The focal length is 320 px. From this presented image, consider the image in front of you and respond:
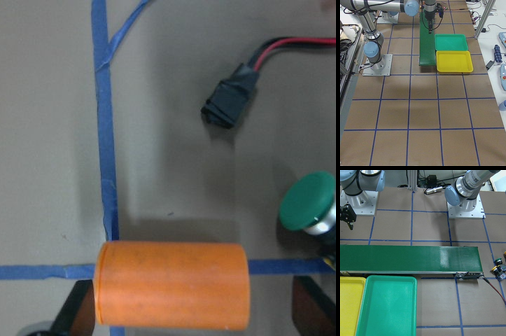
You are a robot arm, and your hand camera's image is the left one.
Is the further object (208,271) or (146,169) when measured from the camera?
(146,169)

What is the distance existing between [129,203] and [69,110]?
7.0 centimetres

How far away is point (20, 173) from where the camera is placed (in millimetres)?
210

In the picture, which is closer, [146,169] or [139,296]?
[139,296]

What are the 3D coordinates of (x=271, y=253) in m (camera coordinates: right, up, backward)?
(0.067, -0.055, -0.209)

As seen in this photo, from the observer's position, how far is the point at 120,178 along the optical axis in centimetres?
20.8

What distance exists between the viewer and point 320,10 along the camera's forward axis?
196mm

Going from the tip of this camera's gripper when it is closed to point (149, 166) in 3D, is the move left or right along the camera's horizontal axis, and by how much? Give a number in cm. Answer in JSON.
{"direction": "left", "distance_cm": 2.3}

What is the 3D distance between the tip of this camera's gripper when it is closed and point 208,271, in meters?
0.011

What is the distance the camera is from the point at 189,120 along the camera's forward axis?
0.669 feet

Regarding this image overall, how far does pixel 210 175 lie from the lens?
0.676ft

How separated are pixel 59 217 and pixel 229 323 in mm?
122

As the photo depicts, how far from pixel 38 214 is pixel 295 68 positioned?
7.37 inches

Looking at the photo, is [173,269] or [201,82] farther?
[201,82]

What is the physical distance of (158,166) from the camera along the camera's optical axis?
20.7 cm

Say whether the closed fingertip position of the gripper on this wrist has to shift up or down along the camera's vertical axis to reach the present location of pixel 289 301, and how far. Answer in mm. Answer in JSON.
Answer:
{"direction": "down", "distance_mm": 28}

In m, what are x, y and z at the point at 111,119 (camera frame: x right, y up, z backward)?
(-0.036, 0.031, -0.205)

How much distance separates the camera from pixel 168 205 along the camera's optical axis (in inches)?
8.20

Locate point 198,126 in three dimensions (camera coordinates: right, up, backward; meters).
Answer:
(0.019, 0.026, -0.204)

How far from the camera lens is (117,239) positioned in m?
0.211

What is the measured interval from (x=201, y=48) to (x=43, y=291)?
18.8 centimetres

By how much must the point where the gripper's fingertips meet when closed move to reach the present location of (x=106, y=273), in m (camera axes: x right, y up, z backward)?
(-0.041, 0.006, -0.001)

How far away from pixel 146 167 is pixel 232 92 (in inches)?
2.74

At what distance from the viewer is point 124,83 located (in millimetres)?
204

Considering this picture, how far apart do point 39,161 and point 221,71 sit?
0.421ft
